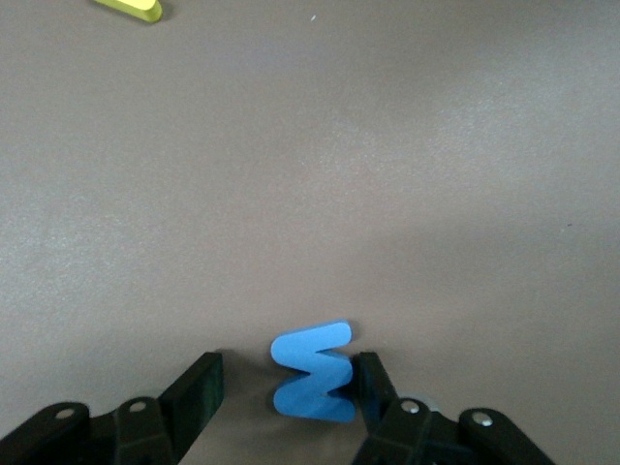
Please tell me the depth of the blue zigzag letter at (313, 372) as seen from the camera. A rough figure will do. 6 in
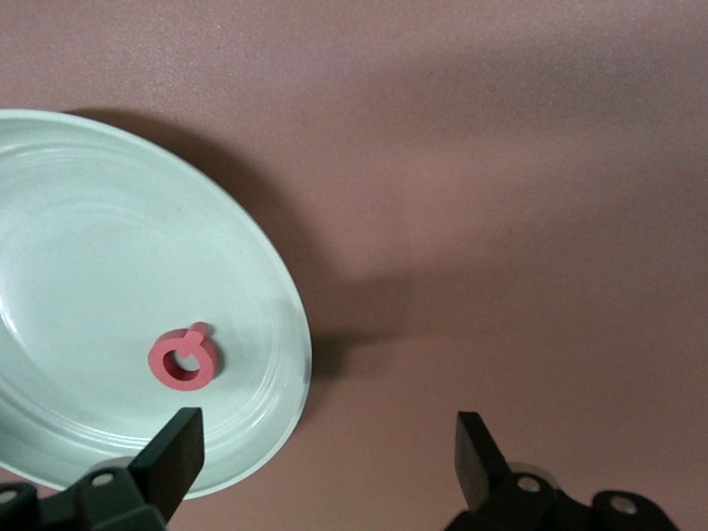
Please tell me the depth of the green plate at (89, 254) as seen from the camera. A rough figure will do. 8 in
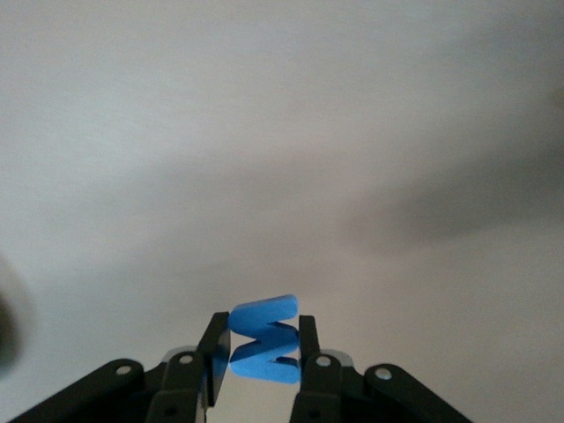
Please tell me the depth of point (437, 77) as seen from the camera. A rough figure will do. 9 in
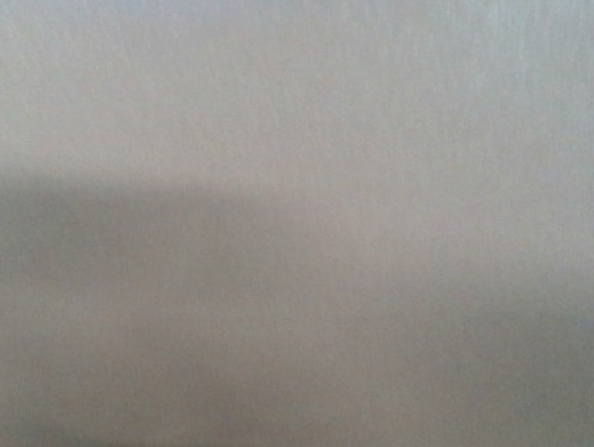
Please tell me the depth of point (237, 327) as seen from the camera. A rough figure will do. 6 in
